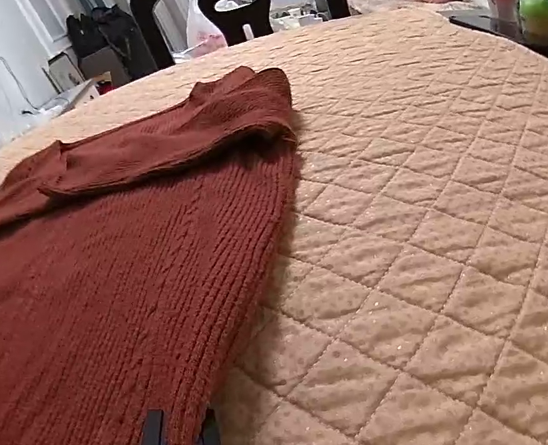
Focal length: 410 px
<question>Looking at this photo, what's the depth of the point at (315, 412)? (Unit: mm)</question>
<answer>126</answer>
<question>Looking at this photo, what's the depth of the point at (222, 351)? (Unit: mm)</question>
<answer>137</answer>
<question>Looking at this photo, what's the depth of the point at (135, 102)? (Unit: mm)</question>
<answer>508</answer>
